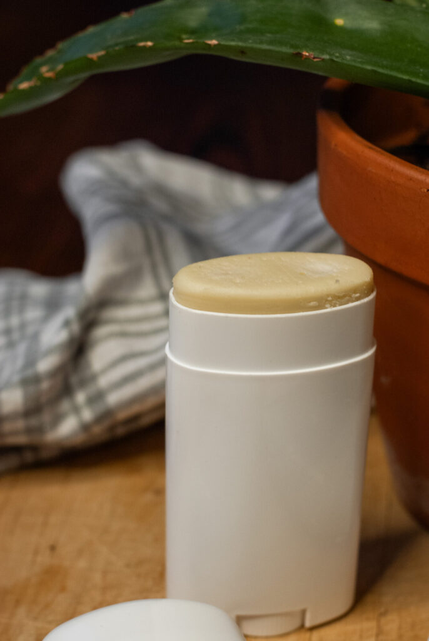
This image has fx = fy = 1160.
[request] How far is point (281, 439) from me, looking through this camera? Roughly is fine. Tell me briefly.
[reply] Maybe 34 centimeters.
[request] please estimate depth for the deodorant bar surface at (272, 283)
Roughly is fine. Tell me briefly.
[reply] Roughly 34 centimeters from the viewpoint.
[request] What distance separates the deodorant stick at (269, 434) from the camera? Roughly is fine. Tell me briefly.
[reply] Its depth is about 34 centimeters.
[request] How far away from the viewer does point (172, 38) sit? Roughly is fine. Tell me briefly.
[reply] Depth: 36 centimeters.
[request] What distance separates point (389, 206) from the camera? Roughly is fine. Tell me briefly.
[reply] Looks like 36 centimeters.
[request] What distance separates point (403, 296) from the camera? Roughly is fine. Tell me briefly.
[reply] It's about 37 centimeters away.
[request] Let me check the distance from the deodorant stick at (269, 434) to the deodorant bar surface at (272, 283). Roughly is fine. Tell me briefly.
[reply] Around 5 centimeters, point to point.
